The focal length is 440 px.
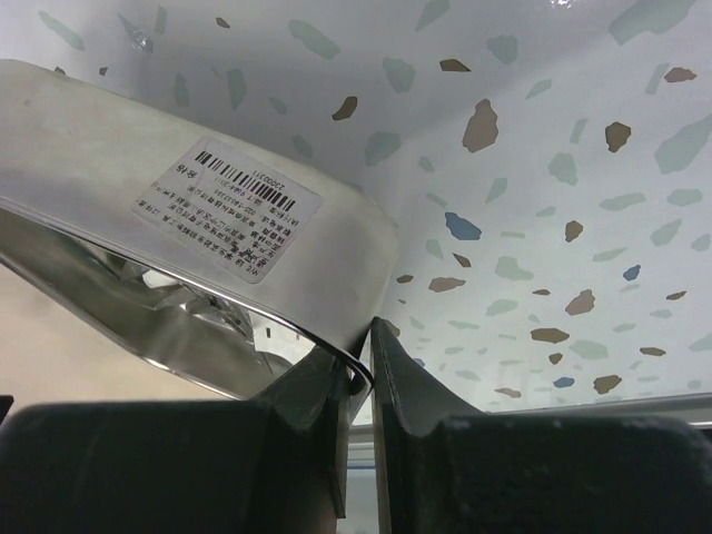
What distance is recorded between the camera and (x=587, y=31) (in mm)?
136

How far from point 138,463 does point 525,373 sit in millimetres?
300

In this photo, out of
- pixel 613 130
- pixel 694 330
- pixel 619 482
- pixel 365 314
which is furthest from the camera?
pixel 694 330

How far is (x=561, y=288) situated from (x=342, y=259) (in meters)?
0.147

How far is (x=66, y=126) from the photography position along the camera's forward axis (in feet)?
0.434

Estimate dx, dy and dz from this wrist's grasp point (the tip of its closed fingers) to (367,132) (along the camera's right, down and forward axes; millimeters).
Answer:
(3, -76, 31)

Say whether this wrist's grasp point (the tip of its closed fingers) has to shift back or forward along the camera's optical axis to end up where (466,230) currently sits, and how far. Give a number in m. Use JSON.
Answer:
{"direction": "forward", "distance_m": 0.061}

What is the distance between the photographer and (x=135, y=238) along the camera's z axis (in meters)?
0.116

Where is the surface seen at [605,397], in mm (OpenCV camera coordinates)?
(167, 86, 300)

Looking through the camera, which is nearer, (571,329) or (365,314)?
(365,314)

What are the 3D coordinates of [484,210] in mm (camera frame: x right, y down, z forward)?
(54, -29, 199)

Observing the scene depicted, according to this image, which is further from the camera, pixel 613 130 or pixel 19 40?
pixel 19 40

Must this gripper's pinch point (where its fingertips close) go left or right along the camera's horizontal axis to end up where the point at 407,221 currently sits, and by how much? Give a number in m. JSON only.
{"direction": "right", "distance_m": 0.022}

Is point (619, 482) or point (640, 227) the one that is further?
point (640, 227)

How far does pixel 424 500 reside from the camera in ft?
0.130

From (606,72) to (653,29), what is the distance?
0.016 meters

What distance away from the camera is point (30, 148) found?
0.410 ft

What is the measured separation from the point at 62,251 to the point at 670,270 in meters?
0.279

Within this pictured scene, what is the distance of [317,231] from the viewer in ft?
0.422

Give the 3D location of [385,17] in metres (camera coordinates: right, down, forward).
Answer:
(0.007, -0.086, 0.146)

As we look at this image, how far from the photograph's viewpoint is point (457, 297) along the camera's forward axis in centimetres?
25.0

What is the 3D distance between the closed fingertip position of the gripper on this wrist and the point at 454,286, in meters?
0.108

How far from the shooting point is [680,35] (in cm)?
13.2

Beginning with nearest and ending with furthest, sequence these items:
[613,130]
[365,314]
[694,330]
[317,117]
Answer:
[365,314]
[613,130]
[317,117]
[694,330]

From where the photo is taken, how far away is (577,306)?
0.770ft

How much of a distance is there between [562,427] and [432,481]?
1.1 centimetres

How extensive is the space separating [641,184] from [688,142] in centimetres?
2.1
